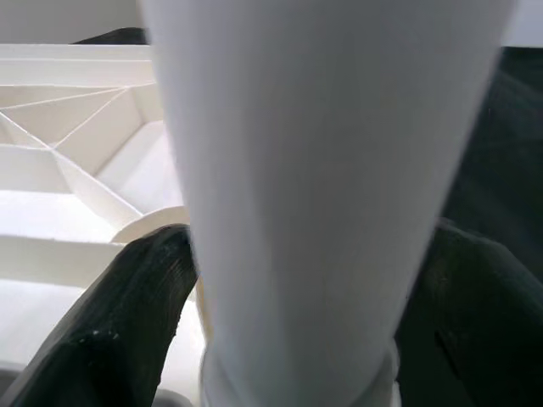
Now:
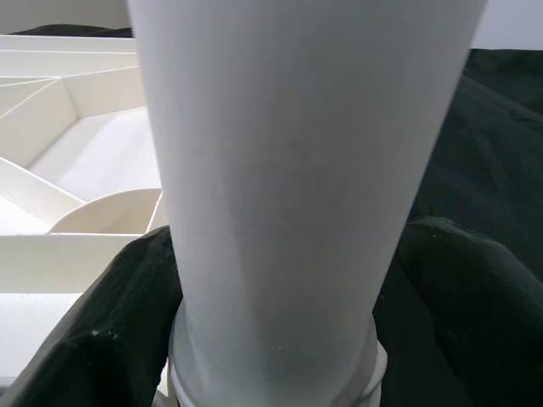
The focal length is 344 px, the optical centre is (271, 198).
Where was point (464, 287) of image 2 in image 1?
on the gripper
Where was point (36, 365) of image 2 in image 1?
on the gripper
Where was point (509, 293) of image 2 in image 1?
on the gripper
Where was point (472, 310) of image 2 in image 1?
on the gripper
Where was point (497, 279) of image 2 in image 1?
on the gripper
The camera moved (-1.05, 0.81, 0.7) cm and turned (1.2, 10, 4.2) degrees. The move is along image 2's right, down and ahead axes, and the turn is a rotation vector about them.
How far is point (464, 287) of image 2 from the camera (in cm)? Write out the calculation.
Same point in image 1: it moves with the camera, so can't triangulate
Depth by eye ≈ 6.8 cm
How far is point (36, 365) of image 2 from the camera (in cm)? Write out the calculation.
Same point in image 1: it moves with the camera, so can't triangulate
Depth by eye ≈ 5.5 cm
